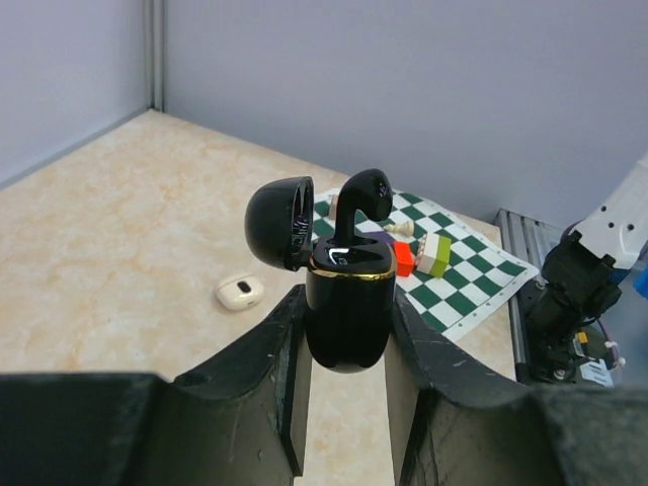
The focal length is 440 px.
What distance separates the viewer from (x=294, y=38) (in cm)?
77.3

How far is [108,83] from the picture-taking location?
77.2 centimetres

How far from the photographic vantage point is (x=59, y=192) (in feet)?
2.014

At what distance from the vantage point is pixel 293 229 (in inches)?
4.30

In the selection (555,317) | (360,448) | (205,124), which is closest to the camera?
(360,448)

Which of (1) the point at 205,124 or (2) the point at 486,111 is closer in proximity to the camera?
(2) the point at 486,111

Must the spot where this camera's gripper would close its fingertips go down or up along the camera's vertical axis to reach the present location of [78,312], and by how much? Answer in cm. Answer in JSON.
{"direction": "down", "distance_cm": 5.4}

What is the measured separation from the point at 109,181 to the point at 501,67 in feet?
2.110

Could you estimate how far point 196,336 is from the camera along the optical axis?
1.567 ft

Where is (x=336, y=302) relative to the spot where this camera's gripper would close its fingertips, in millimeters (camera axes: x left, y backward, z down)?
(5, 47, -6)

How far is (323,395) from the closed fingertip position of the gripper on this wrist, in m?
0.335

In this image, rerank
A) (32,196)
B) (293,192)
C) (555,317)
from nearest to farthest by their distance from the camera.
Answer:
(293,192)
(555,317)
(32,196)

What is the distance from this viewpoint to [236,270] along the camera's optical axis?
569 millimetres

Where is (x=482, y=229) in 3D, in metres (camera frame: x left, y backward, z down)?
(-0.288, -0.781, -0.025)

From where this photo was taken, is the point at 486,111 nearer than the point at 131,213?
No

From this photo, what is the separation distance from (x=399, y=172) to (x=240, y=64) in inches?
14.38

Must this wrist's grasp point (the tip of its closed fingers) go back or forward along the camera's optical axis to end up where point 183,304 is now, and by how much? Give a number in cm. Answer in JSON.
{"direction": "forward", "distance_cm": 36.0}

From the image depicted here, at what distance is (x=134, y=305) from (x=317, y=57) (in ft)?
1.742

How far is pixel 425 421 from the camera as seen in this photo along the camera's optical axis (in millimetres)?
60

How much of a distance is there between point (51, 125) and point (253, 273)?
1.336ft

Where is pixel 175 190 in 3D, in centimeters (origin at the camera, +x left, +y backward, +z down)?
(22.4, -67.5, -7.9)

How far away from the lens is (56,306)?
1.545 ft

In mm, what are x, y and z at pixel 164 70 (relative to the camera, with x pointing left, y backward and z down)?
(313, -872, -339)

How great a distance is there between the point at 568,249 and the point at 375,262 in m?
0.502

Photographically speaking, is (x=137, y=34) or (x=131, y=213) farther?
(x=137, y=34)

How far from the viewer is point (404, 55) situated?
2.423 ft

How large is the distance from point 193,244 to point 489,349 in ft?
1.349
